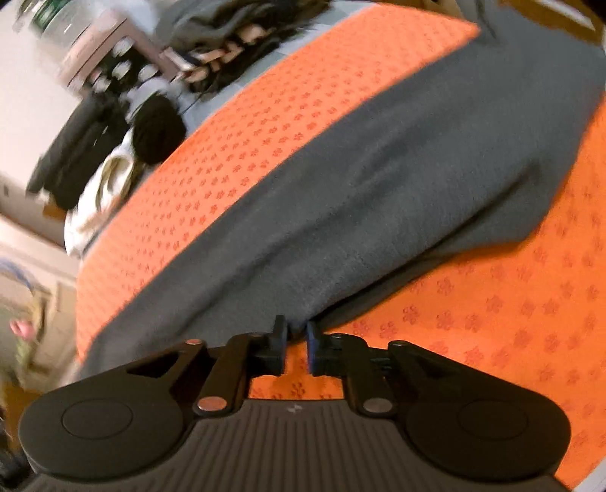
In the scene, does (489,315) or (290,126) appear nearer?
(489,315)

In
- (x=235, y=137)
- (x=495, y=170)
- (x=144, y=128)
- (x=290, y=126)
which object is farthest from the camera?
(x=144, y=128)

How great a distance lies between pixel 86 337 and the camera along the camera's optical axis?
34.9 centimetres

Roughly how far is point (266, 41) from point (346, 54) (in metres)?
0.195

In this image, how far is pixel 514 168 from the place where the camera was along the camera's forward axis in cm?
13.0

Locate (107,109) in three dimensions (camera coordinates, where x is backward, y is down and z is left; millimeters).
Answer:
(-435, -305, 400)

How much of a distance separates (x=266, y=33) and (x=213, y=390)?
1.755 feet

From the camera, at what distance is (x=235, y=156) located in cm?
31.0

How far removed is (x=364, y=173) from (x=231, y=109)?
27.7 cm

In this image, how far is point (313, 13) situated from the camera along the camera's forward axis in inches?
15.89

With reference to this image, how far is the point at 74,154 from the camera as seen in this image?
406mm

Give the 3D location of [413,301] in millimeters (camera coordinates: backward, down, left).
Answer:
(-159, 29, -71)

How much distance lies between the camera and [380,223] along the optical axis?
17.1cm

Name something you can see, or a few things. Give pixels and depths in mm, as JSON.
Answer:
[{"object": "orange cover", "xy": [530, 322], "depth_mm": 117}]

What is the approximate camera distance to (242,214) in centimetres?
23.9

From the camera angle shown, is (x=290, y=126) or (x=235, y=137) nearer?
(x=290, y=126)

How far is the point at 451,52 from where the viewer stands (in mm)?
209
